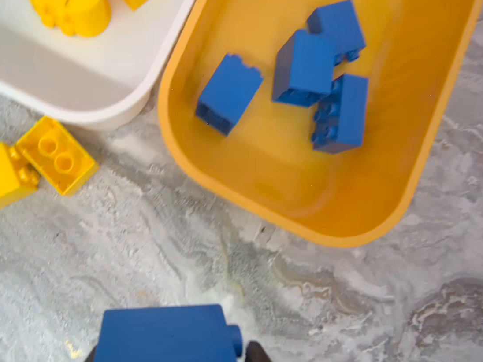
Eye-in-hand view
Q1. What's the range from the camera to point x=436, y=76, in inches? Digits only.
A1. 9.0

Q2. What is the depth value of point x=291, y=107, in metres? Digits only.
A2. 0.259

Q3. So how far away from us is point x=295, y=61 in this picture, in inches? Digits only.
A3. 8.9

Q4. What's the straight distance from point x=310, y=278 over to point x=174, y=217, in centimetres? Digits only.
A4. 11.8

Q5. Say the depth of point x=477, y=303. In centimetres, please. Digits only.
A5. 29.2

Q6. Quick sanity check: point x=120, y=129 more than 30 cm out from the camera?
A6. No.

